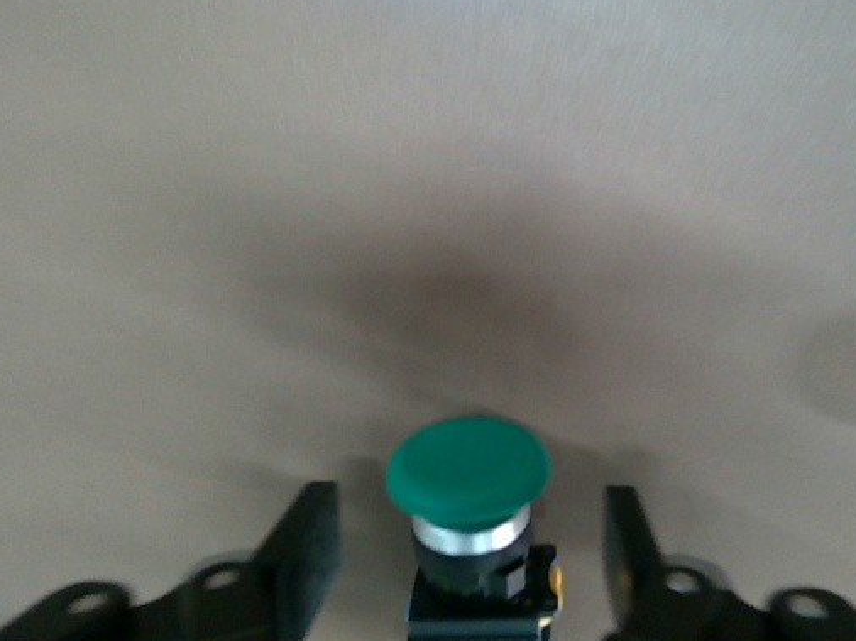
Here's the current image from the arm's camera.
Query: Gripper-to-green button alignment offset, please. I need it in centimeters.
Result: Left 0.0 centimetres / up 1.8 centimetres
